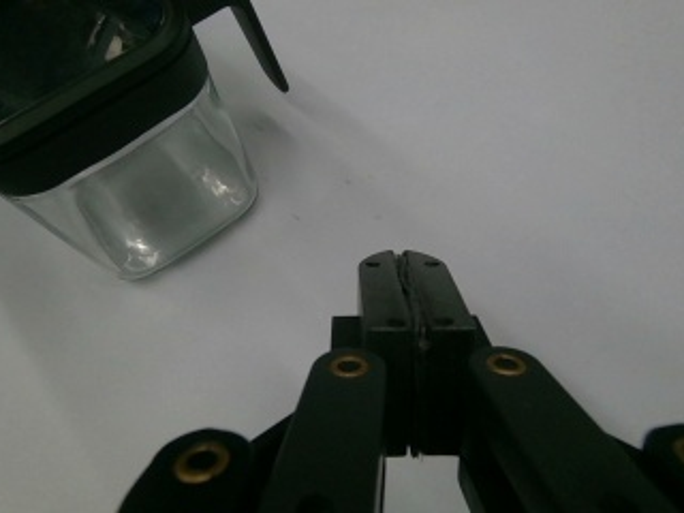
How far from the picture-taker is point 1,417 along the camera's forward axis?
0.564 feet

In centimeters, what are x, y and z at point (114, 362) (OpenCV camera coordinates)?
(-8.5, 4.0, 17.6)

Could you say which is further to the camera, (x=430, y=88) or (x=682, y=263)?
(x=430, y=88)

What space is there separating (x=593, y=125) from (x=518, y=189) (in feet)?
0.161

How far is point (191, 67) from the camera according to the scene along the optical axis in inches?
4.94

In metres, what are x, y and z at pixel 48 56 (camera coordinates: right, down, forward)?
(-0.077, -0.052, 0.123)

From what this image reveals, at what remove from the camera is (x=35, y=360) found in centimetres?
18.1

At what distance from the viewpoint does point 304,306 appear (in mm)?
177

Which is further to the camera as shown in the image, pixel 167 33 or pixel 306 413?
pixel 167 33

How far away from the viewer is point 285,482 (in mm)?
50

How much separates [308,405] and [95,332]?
151 millimetres

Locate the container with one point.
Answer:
(135, 182)

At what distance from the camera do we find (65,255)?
0.659 feet

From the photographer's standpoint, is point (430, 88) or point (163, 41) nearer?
point (163, 41)

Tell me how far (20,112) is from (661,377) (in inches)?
7.97

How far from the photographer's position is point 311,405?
0.063 metres

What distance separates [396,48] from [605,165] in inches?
4.56

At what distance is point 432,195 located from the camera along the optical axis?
0.193m
